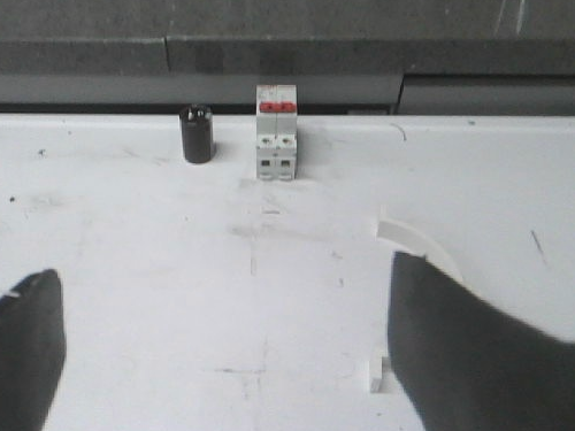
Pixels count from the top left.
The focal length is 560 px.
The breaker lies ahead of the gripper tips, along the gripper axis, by 377 mm.
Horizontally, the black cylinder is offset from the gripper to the left.
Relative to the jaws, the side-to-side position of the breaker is 42 mm right.
